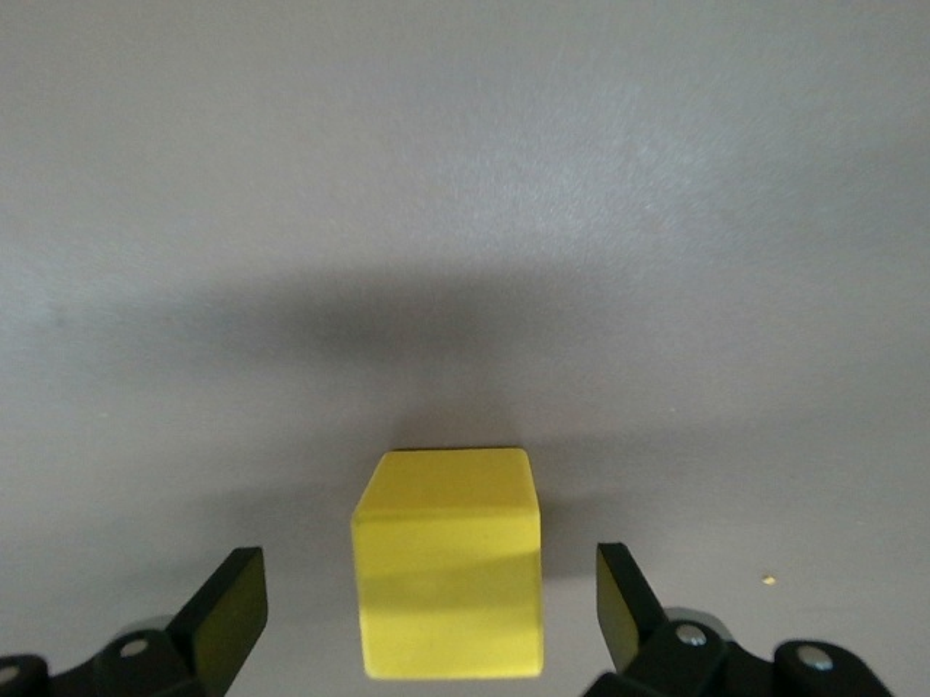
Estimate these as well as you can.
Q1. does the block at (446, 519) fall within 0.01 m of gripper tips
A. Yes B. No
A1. B

